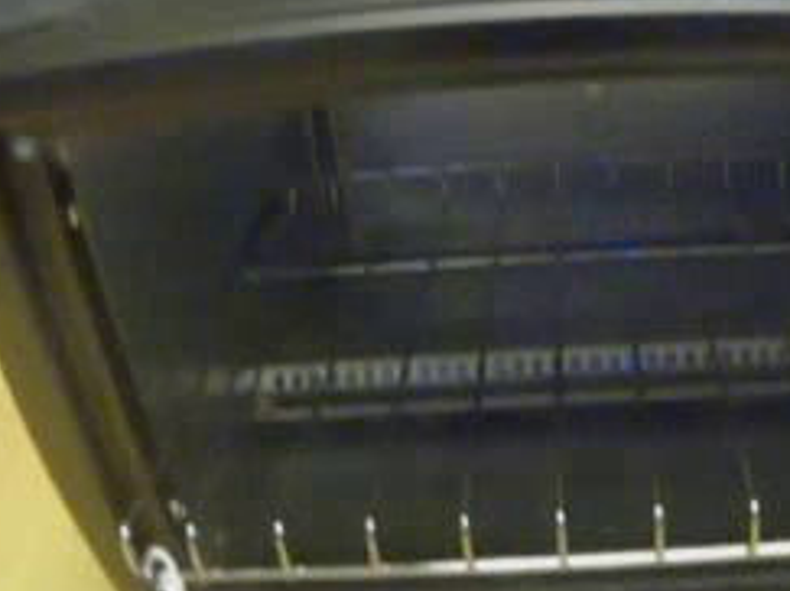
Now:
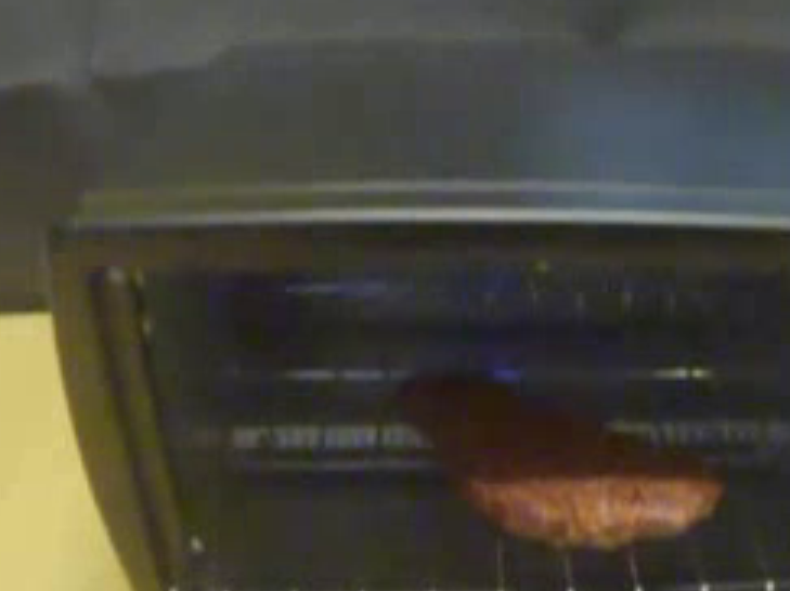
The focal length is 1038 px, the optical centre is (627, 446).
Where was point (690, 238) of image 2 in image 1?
out of view
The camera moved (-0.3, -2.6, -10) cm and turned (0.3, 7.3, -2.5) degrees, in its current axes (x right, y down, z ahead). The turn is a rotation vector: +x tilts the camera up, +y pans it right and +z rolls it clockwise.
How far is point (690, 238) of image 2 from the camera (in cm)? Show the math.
Match in image 1: out of view, so can't triangulate
Depth ≈ 30.0 cm
